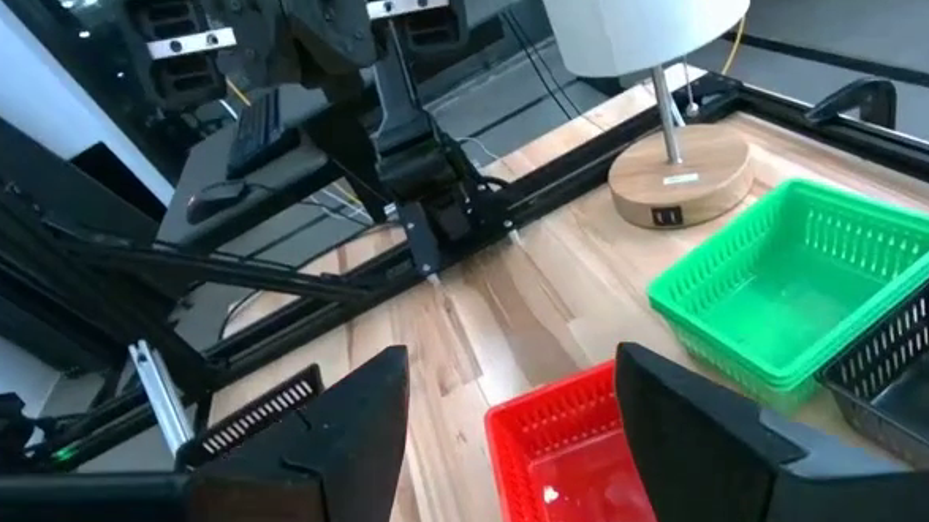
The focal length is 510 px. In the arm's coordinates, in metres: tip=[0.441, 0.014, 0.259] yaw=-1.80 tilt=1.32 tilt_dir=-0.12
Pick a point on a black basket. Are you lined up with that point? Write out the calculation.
Black basket: at (901, 372)
Going straight down, the gripper lands: below the picture
Error right in the picture ≈ 0.180 m
Error up in the picture ≈ 0.146 m
Picture right, in the arm's axes = (cos(yaw), sin(yaw)) = (cos(-1.80), sin(-1.80)) = (-0.227, -0.974)
Picture up, in the arm's axes = (-sin(yaw), cos(yaw)) = (0.974, -0.227)
Move = error right · picture right + error up · picture up = 0.180 · (-0.227, -0.974) + 0.146 · (0.974, -0.227) = (0.101, -0.208) m
Target = tip + move = (0.441, 0.014) + (0.101, -0.208) = (0.542, -0.194) m
Length of the move = √(0.101² + (-0.208)²) = 0.231 m
Lined up (within 0.02 m)? 0.231 ≥ 0.02, so no
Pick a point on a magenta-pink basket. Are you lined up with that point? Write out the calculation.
Magenta-pink basket: at (573, 464)
Going straight down, the gripper lands: below the picture
Error right in the picture ≈ -0.037 m
Error up in the picture ≈ 0.132 m
Picture right, in the arm's axes = (cos(yaw), sin(yaw)) = (cos(-1.80), sin(-1.80)) = (-0.227, -0.974)
Picture up, in the arm's axes = (-sin(yaw), cos(yaw)) = (0.974, -0.227)
Move = error right · picture right + error up · picture up = -0.037 · (-0.227, -0.974) + 0.132 · (0.974, -0.227) = (0.137, 0.006) m
Target = tip + move = (0.441, 0.014) + (0.137, 0.006) = (0.578, 0.020) m
Length of the move = √(0.137² + 0.006²) = 0.137 m
Lined up (within 0.02 m)? 0.137 ≥ 0.02, so no
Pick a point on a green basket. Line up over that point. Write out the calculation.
Green basket: at (800, 293)
Going straight down, the gripper lands: below the picture
Error right in the picture ≈ 0.159 m
Error up in the picture ≈ 0.226 m
Picture right, in the arm's axes = (cos(yaw), sin(yaw)) = (cos(-1.80), sin(-1.80)) = (-0.227, -0.974)
Picture up, in the arm's axes = (-sin(yaw), cos(yaw)) = (0.974, -0.227)
Move = error right · picture right + error up · picture up = 0.159 · (-0.227, -0.974) + 0.226 · (0.974, -0.227) = (0.184, -0.206) m
Target = tip + move = (0.441, 0.014) + (0.184, -0.206) = (0.625, -0.192) m
Length of the move = √(0.184² + (-0.206)²) = 0.276 m
Lined up before moving (within 0.02 m)? 0.276 ≥ 0.02, so no
